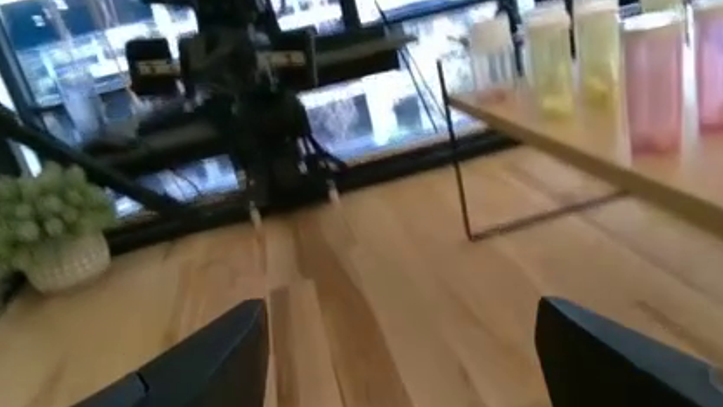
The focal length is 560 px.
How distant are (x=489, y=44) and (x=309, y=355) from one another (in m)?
0.28

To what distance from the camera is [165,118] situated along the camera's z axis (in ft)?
3.85

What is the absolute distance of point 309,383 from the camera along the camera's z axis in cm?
39.8

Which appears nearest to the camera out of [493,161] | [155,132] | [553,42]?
[553,42]

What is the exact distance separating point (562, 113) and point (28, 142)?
23.92 inches

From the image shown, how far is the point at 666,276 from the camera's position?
430 millimetres

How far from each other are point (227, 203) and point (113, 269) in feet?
0.56

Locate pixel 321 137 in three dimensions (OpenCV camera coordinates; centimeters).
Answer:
(-5.7, -9.4, 81.8)

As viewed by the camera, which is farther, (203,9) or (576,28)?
(203,9)

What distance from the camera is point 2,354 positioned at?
54.0cm

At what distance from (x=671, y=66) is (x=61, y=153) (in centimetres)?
66.5

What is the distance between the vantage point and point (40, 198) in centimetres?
60.5

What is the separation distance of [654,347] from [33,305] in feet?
2.31

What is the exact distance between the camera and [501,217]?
0.59m

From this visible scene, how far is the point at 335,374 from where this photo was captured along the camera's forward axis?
1.315ft

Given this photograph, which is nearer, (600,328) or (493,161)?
(600,328)

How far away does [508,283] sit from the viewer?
1.532 feet

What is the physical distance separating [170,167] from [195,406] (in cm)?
107.1

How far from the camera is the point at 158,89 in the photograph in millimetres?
577

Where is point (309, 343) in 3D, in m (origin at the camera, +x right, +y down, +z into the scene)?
(-0.041, 0.113, 0.446)

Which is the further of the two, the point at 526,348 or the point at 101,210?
the point at 101,210

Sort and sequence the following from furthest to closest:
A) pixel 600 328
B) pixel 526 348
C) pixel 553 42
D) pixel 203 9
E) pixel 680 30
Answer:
pixel 203 9, pixel 526 348, pixel 553 42, pixel 680 30, pixel 600 328

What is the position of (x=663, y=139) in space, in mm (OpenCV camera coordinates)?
(144, -31, 270)
